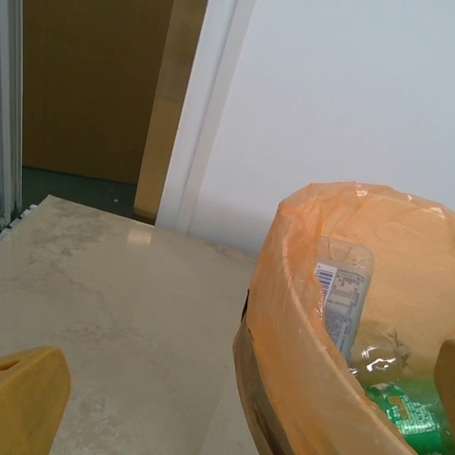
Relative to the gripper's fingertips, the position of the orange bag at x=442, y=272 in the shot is higher.
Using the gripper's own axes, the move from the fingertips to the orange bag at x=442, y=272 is 0.176 m right, 0.113 m down and 0.213 m forward.
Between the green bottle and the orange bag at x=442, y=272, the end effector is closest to the green bottle.
